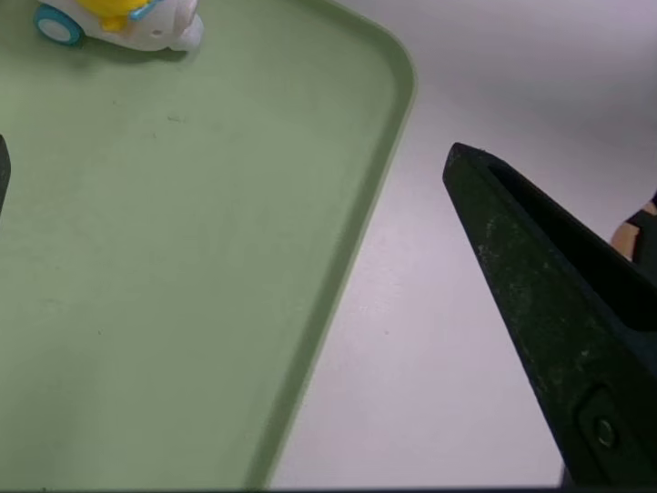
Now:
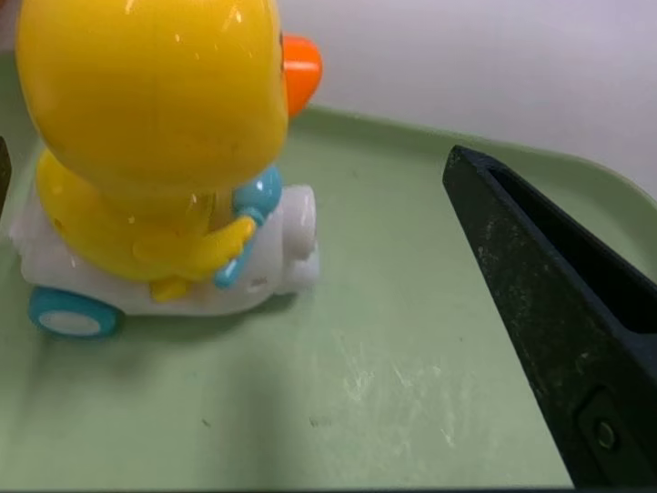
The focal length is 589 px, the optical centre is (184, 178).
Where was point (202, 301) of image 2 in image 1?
[127, 37]
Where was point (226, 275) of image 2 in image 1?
[135, 15]
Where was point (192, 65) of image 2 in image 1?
out of view
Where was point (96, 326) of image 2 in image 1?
[69, 35]
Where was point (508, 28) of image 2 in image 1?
out of view
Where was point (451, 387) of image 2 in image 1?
[251, 125]
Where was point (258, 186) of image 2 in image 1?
out of view
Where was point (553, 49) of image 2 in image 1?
out of view
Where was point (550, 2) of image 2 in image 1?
out of view
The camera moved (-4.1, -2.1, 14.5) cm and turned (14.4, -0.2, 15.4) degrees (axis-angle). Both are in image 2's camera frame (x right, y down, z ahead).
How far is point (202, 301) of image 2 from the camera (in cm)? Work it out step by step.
In image 1: (127, 37)
Lens distortion: small
Without the rotation = (127, 37) rotated by (-14.4, 0.2, -15.4) degrees = (115, 205)
Parallax in y = 205 − 301 = -96 px
Pixels from centre = 205 − 178 = 27 px
Depth = (focal length × move down − pixels from centre × move ahead) / parallax = (589 × (-2.1) − 27 × 14.5) / (-96) = (-1236.9 − 391.5) / (-96) = -1628.4 / (-96) = 17.0 cm
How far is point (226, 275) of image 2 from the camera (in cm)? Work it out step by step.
In image 1: (135, 15)
Lens distortion: small
Without the rotation = (135, 15) rotated by (-14.4, 0.2, -15.4) degrees = (118, 183)
Parallax in x = 118 − 226 = -108 px
Pixels from centre = 118 − 184 = -66 px
Depth = (focal length × move right − pixels from centre × move ahead) / parallax = (589 × (-4.1) − (-66) × 14.5) / (-108) = (-2414.9 − (-957)) / (-108) = -1457.9 / (-108) = 13.5 cm
